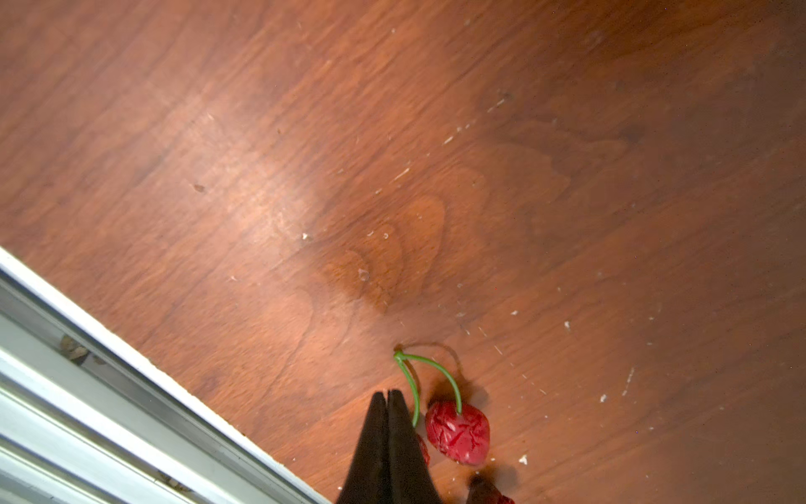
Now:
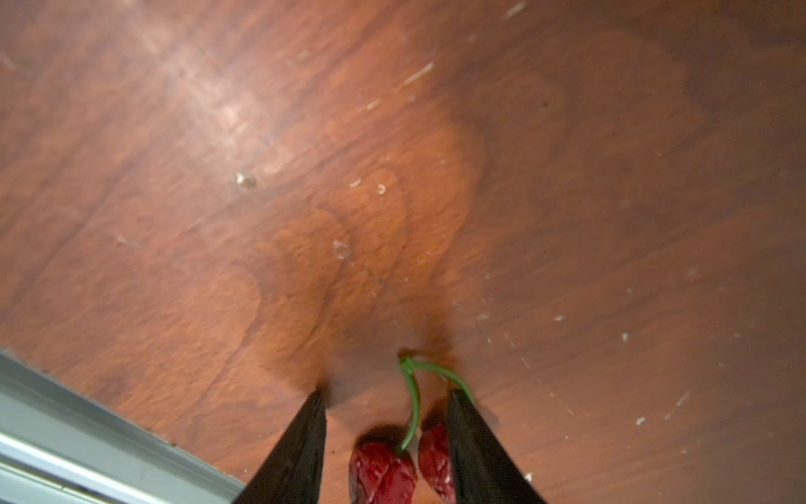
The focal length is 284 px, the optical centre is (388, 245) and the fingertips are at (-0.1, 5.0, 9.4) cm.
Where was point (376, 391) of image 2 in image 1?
[392, 379]
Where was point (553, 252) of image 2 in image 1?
[499, 266]
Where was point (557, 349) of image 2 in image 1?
[519, 337]
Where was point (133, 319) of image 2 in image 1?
[231, 331]
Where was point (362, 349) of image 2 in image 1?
[380, 344]
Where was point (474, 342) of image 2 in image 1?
[457, 334]
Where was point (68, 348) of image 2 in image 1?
[185, 355]
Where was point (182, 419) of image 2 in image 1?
[252, 410]
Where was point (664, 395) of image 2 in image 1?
[614, 373]
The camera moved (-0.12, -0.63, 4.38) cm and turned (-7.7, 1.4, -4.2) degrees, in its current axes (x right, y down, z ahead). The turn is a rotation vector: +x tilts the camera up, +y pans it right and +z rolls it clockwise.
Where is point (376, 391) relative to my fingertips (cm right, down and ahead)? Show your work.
In image 1: (392, 379)
Lens distortion: small
Corrected for the turn = (392, 379) rotated by (7.7, -1.4, 4.2) degrees = (377, 335)
Disparity in y = 335 - 391 = -56 px
Pixels from centre = 335 - 245 = 90 px
Depth = (focal length * move down - pixels from centre * move ahead) / disparity = (284 * (-0.63) - 90 * 4.38) / (-56) = (-178.92 - 394.2) / (-56) = -573.12 / (-56) = 10.2 cm
Right of the camera ~ -0.4 cm
Down from the camera ~ 4.9 cm
From the fingertips = (right, down, depth) - fingertips = (-0.4, 4.9, 10.2) - (-0.1, 5.0, 9.4) = (-0.3, -0.1, 0.8) cm
Would closing now pinch that exact spot? maybe
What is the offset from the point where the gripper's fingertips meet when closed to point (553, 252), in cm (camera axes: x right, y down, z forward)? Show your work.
In image 1: (499, 266)
Lens distortion: small
Corrected for the turn = (499, 266) rotated by (7.7, -1.4, 4.2) degrees = (490, 236)
Disparity in x = 490 - 553 = -63 px
Pixels from centre = 490 - 388 = 102 px
Depth = (focal length * move right - pixels from centre * move ahead) / disparity = (284 * (-0.12) - 102 * 4.38) / (-63) = (-34.08 - 446.76) / (-63) = -480.84 / (-63) = 7.6 cm
Right of the camera = (x - centre x) * depth / focal length = (553 - 388) * 7.6 / 284 = 4.4 cm
Down from the camera = (y - centre y) * depth / focal length = (252 - 245) * 7.6 / 284 = 0.2 cm
From the fingertips = (right, down, depth) - fingertips = (4.4, 0.2, 7.6) - (-0.1, 5.0, 9.4) = (4.5, -4.8, -1.8) cm
Would closing now pinch that exact spot? no
